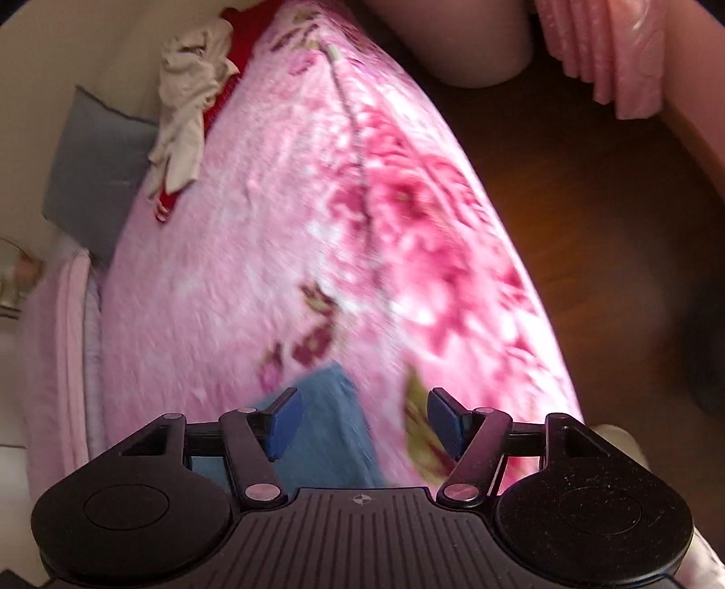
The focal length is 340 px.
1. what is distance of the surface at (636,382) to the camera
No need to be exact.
0.51 m
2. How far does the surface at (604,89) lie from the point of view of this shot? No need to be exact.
0.50 m
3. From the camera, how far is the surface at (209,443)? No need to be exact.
0.08 m
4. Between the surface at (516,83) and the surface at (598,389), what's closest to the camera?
The surface at (598,389)
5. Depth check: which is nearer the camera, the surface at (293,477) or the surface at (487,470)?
The surface at (487,470)
